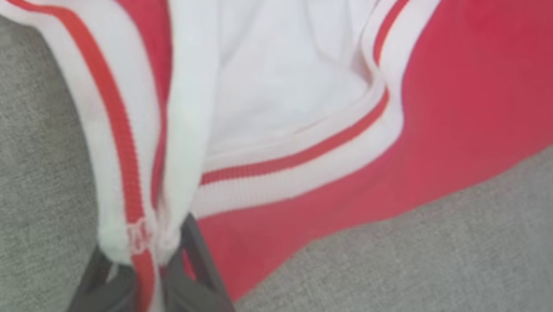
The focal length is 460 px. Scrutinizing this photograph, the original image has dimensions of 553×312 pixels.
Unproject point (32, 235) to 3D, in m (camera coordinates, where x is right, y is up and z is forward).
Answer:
(-0.073, -0.024, 0.125)

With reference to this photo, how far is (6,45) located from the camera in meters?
0.130

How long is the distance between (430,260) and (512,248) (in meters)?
0.043

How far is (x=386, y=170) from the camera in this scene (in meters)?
0.175

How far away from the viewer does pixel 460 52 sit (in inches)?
7.86

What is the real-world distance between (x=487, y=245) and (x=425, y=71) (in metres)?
0.076

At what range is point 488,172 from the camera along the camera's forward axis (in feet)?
0.665

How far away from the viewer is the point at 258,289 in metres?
0.157

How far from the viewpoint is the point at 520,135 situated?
0.209m

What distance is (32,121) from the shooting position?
5.12 inches

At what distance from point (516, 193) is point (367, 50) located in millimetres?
96

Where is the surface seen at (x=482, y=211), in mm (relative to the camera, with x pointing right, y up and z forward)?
(81, -23, 204)

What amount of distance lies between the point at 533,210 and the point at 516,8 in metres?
0.084

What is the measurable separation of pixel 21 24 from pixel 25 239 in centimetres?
6.7

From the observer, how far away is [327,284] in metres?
0.170

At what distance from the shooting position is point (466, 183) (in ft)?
0.648

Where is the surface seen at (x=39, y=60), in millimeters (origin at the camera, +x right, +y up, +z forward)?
(-73, 31, 134)
